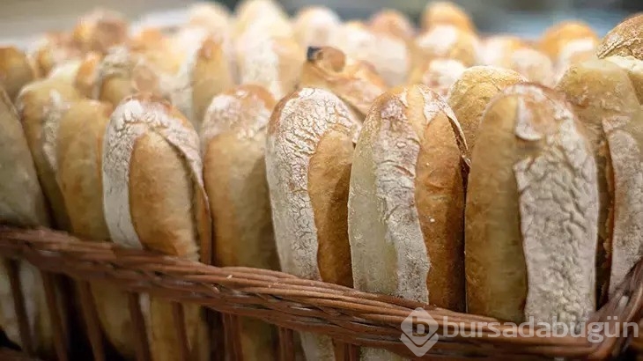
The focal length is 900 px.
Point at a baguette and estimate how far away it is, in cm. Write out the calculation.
Position in the image: (240, 194)
Edge pixels: (232, 88), (256, 357)
Apparent span = sqrt((256 - 232)^2 + (357 - 88)^2) = 270 px
Real span ≈ 29.0 cm
Depth = focal length * real span / apparent span = 900 * 29.0 / 270 = 96.7 cm
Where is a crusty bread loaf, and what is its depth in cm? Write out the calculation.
Position in the image: (90, 205)
Edge pixels: (72, 103), (121, 353)
Apparent span = sqrt((121 - 72)^2 + (353 - 103)^2) = 255 px
Real span ≈ 29.0 cm
Depth = focal length * real span / apparent span = 900 * 29.0 / 255 = 102.4 cm
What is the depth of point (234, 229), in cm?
95.9
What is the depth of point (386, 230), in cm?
84.0
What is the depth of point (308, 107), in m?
0.915
